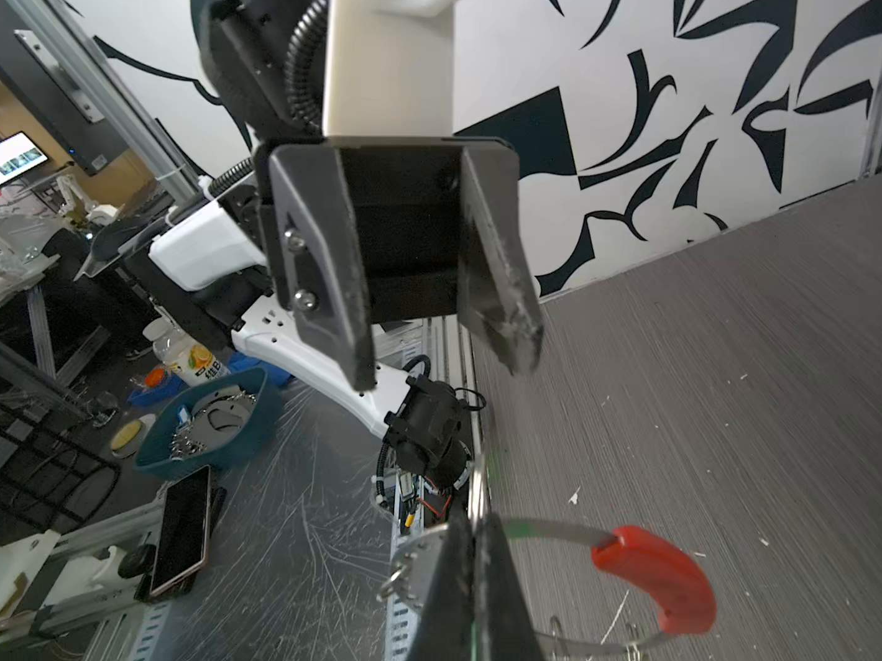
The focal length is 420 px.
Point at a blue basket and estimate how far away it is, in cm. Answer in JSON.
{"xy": [154, 462], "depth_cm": 73.3}
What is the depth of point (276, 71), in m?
0.193
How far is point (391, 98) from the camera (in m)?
0.151
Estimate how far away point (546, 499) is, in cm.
48.8
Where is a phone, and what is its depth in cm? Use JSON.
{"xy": [183, 547], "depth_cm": 59.6}
